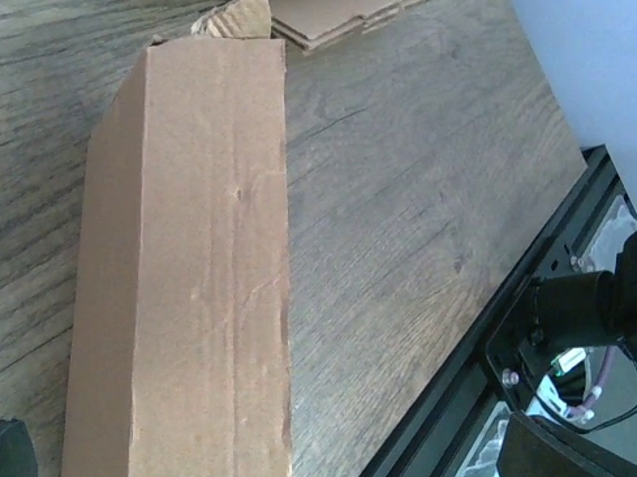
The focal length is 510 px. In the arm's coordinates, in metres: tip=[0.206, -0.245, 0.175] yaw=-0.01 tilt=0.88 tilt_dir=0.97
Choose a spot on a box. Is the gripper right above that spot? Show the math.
Box: pixel (176, 452)
Spot straight below the gripper: (121, 426)
Error right in the picture ~ 0.013 m
Error up in the picture ~ -0.008 m
Picture right, in the arm's axes = (cos(yaw), sin(yaw)) = (cos(-0.01), sin(-0.01)) = (1.000, -0.010)
Picture up, in the arm's axes = (-sin(yaw), cos(yaw)) = (0.010, 1.000)
Move = error right * picture right + error up * picture up = 0.013 * (1.000, -0.010) + (-0.008) * (0.010, 1.000) = (0.013, -0.008) m
New position = tip + move = (0.206, -0.245) + (0.013, -0.008) = (0.219, -0.253) m
Length of the move = sqrt(0.013**2 + (-0.008)**2) = 0.015 m
Lined up (within 0.02 m)? 0.015 < 0.02, so yes
